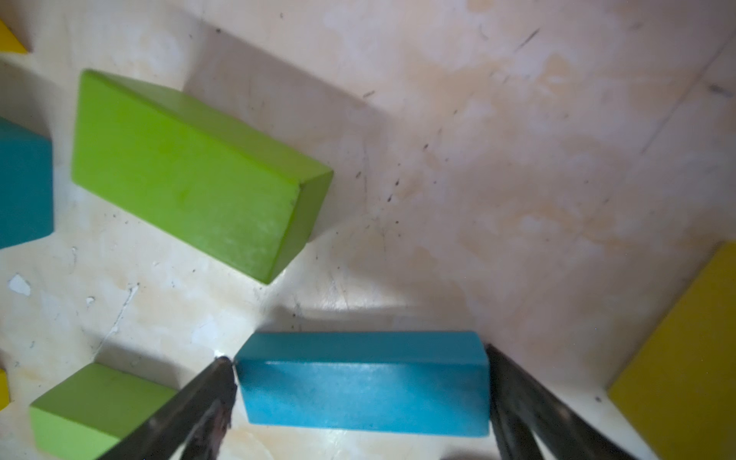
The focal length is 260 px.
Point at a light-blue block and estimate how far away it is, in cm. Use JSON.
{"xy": [400, 382], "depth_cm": 8.6}
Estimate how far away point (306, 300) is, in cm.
10.1
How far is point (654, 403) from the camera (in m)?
0.08
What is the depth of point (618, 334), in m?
0.09
